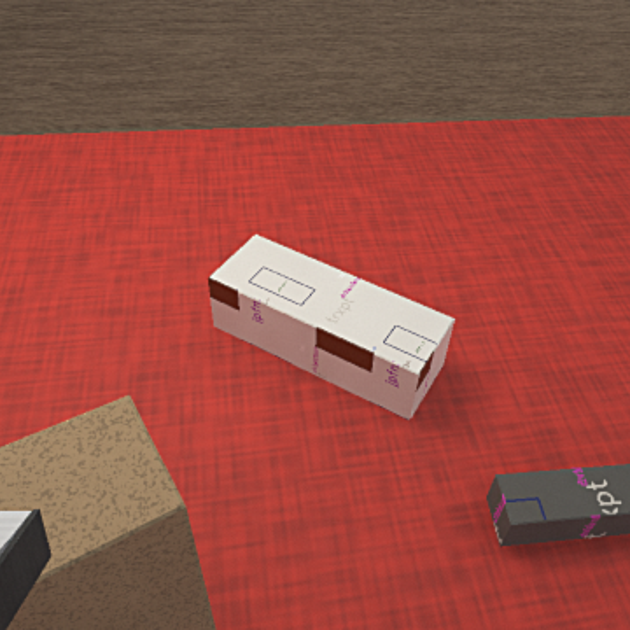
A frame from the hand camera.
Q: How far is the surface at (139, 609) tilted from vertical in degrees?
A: 0
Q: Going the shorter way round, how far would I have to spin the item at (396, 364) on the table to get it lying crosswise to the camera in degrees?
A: 31
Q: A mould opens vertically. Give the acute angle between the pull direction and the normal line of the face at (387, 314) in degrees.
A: 0
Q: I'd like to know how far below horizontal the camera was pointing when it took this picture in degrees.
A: 46
